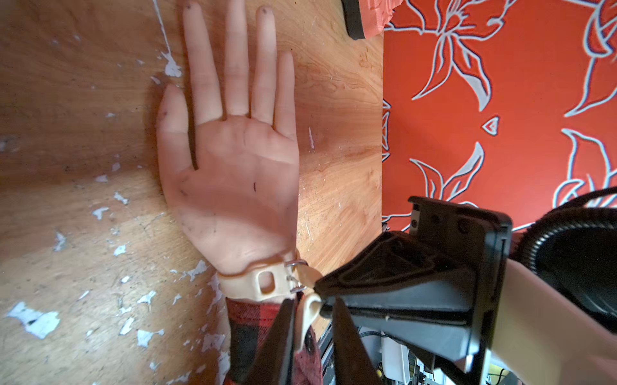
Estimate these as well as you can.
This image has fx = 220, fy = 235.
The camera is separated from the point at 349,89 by 38 centimetres.
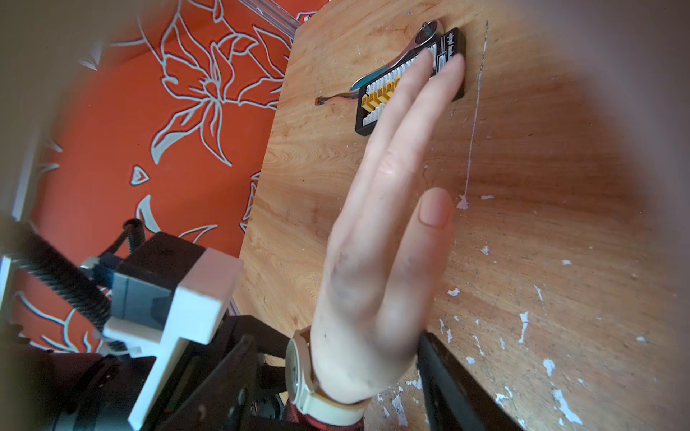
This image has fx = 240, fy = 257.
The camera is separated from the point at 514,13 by 22 centimetres.
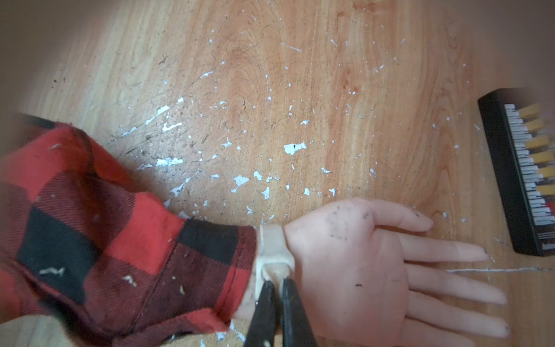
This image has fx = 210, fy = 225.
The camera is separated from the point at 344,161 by 19 centimetres.
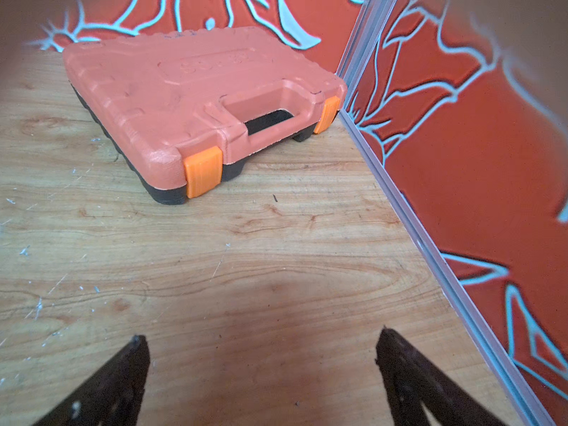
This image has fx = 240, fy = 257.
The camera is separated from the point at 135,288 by 16 centimetres.
